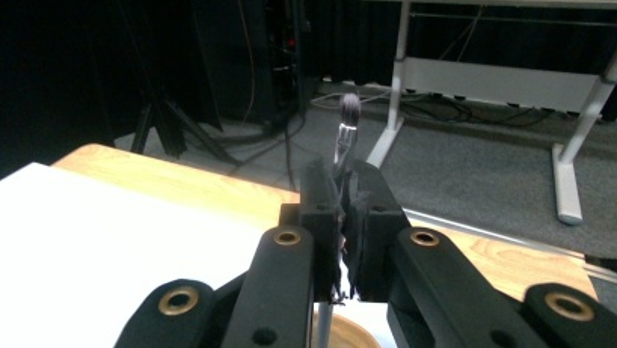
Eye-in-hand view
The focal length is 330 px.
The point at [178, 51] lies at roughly 1393 mm from the camera.
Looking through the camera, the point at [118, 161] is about 570 mm away.
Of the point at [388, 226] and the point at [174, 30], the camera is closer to the point at [388, 226].
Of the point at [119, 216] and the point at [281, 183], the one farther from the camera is the point at [281, 183].
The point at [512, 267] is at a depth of 372 mm.
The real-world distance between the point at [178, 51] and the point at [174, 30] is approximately 88 mm.
